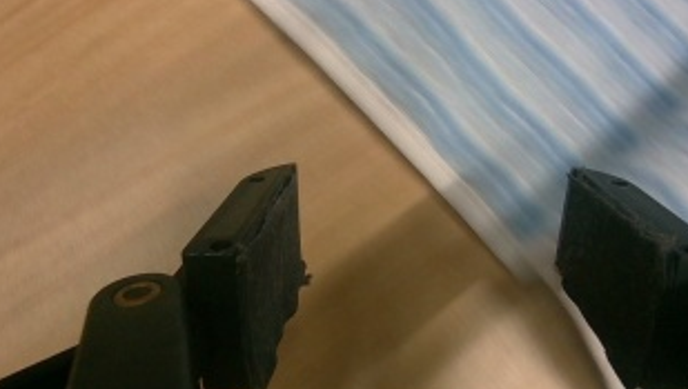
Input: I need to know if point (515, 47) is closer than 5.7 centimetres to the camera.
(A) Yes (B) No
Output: B
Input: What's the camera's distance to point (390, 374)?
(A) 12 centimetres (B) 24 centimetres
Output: A
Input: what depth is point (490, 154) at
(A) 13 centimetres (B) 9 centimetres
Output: A
